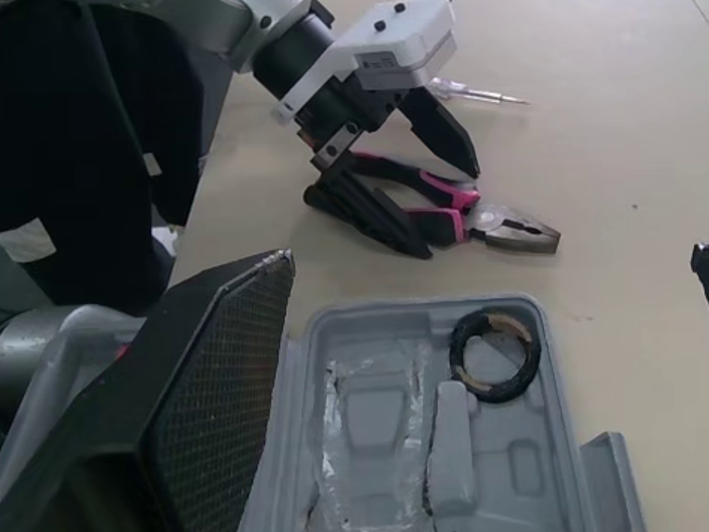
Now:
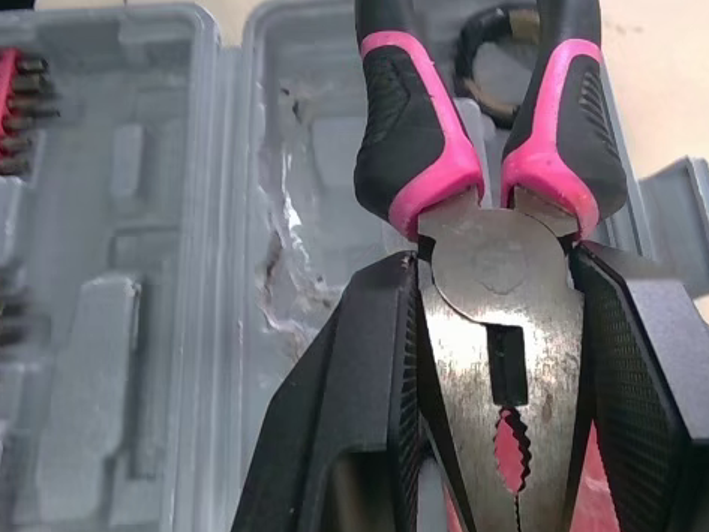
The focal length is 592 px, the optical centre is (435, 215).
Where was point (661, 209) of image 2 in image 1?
[593, 469]
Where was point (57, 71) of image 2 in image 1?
hidden
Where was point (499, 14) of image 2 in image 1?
[482, 316]
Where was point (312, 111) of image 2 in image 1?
[348, 386]
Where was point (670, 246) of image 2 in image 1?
[602, 499]
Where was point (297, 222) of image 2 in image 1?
[332, 473]
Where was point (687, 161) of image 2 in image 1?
[607, 435]
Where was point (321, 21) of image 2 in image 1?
[357, 322]
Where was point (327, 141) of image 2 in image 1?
[356, 411]
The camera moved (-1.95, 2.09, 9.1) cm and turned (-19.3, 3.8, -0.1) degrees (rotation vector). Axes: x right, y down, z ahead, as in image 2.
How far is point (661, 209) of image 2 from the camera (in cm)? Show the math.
In image 1: (593, 469)
Lens distortion: small
Corrected for the turn = (593, 469) rotated by (19.3, -3.8, 0.1) degrees = (540, 254)
Disparity in x = 540 - 661 = -121 px
Pixels from centre = 540 - 435 = 105 px
Depth = (focal length * move right - pixels from centre * move ahead) / disparity = (592 * (-1.95) - 105 * 9.1) / (-121) = (-1154.4 - 955.5) / (-121) = -2109.9 / (-121) = 17.4 cm
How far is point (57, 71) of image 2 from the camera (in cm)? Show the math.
In image 1: hidden, so can't triangulate
Estimated depth ≈ 20.8 cm
